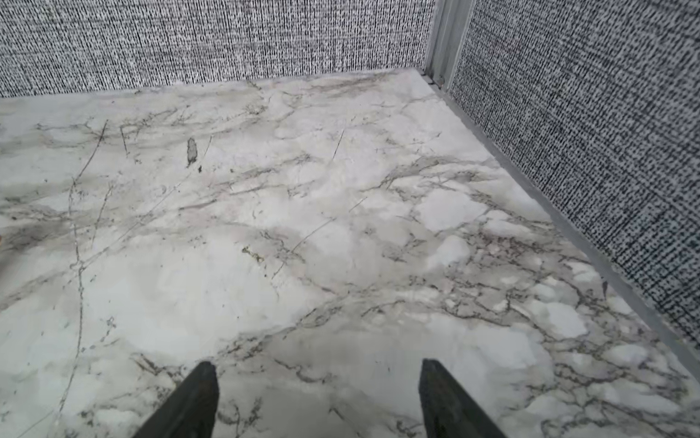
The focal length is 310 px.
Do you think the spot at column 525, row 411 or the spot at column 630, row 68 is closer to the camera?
the spot at column 525, row 411
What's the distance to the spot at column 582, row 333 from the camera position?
19.6 cm
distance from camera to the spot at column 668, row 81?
24.3 cm
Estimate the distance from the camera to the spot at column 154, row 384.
15.4 cm
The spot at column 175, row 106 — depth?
33.9 cm
